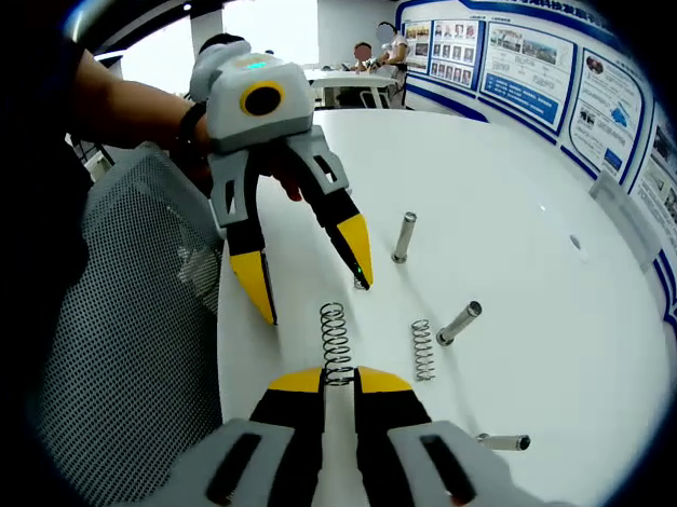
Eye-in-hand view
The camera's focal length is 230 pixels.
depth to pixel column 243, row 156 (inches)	5.7
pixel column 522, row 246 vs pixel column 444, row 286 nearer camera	pixel column 444, row 286
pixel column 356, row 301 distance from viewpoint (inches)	8.0
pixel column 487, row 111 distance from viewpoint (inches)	71.2
